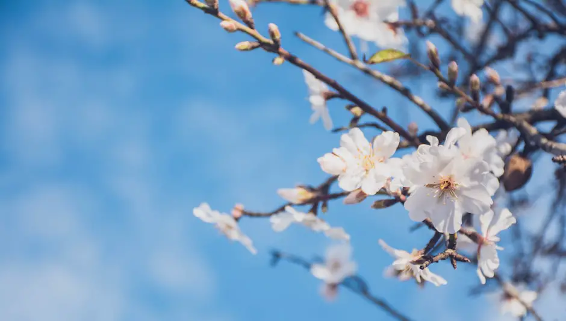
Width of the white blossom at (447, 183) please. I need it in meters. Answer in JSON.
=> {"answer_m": 0.037}
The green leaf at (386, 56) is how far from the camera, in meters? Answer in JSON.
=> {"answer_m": 0.278}
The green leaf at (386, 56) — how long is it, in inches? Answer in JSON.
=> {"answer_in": 0.7}
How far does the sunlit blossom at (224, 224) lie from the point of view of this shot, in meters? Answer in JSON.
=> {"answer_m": 0.355}
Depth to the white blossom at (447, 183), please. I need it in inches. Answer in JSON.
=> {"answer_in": 9.9}
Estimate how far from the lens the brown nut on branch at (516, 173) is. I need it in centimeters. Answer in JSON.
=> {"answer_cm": 29.3}
